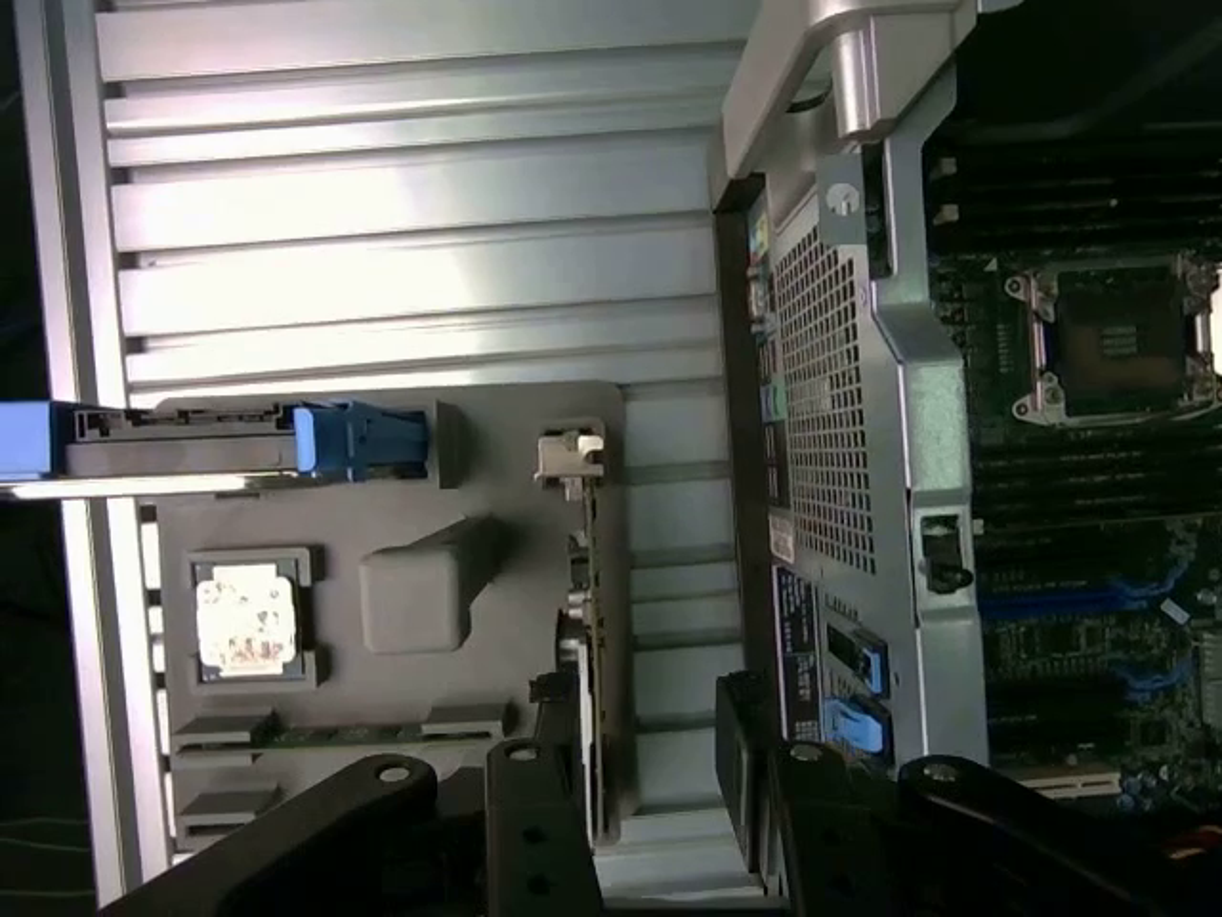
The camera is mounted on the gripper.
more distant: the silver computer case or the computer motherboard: The computer motherboard
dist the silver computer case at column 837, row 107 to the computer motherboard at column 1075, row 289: 20.4 cm
